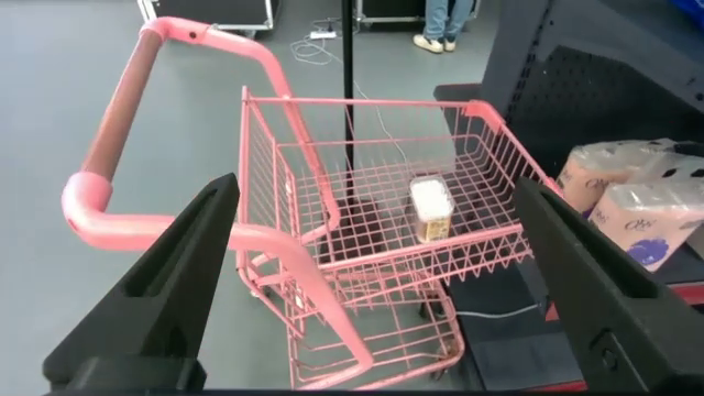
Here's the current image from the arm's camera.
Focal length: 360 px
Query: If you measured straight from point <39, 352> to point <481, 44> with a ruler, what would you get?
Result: 268.3 cm
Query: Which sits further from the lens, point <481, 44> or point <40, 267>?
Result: Point <481, 44>
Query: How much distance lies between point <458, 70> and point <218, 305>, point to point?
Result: 186.4 cm
